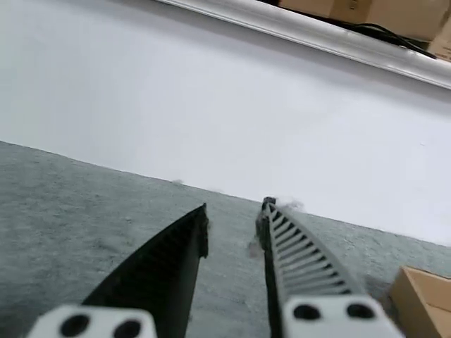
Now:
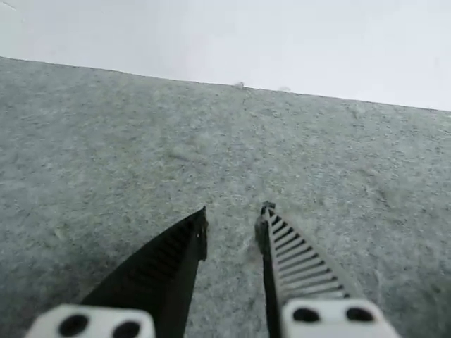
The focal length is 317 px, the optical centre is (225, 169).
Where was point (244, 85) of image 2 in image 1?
[181, 182]
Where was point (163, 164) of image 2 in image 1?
[93, 255]
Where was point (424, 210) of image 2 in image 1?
hidden
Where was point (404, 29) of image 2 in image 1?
[317, 156]
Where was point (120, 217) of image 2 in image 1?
[38, 312]
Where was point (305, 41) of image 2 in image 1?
[239, 153]
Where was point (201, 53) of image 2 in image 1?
[146, 149]
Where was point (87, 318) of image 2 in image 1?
on the gripper
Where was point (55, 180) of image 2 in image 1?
out of view
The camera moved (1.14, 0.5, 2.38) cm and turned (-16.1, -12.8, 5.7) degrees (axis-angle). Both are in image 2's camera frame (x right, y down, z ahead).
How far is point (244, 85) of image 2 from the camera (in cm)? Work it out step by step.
Same point in image 1: (181, 182)
Lens distortion: small
With the camera's turn undone = (181, 182) rotated by (16.1, 12.8, -5.7) degrees = (249, 92)
Shift in y = 92 - 85 = 7 px, too small to triangulate
Depth by eye: about 44.3 cm
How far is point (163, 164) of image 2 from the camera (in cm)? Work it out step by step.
Same point in image 1: (93, 255)
Lens distortion: small
With the camera's turn undone = (93, 255) rotated by (16.1, 12.8, -5.7) degrees = (178, 169)
Shift in x = 178 - 163 = 15 px
Pixels from centre = 178 - 225 = -47 px
Depth = (focal length * move right - pixels from centre * move ahead) / shift = (317 * 1.14 - (-47) * 2.38) / 15 = (361.38 - (-111.86)) / 15 = 473.24 / 15 = 31.5 cm
